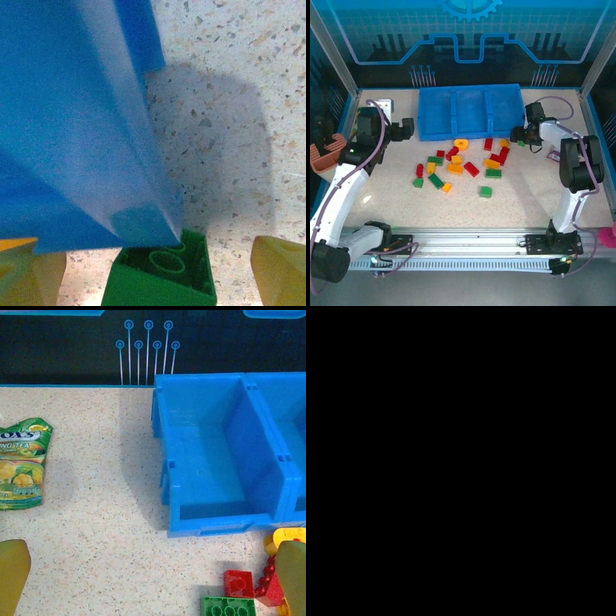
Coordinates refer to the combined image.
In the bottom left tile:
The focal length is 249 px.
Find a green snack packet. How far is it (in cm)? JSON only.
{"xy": [5, 463], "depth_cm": 39.3}
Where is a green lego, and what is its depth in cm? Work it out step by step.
Position in the image: (228, 607)
Edges: (201, 605), (254, 605)
Apparent size = 254 - 201 = 53 px
Real size ≈ 6.6 cm
Distance from the camera = focal length × real size / apparent size = 249 × 6.6 / 53 = 31.0 cm
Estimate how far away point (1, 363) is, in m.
0.514
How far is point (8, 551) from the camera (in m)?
0.081
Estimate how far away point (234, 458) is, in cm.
44.2
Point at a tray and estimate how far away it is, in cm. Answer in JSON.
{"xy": [224, 456], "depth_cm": 44.8}
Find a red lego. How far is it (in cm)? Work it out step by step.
Position in the image: (239, 583)
Edges: (224, 583), (252, 583)
Apparent size = 252 - 224 = 28 px
Real size ≈ 3.6 cm
Distance from the camera = focal length × real size / apparent size = 249 × 3.6 / 28 = 32.0 cm
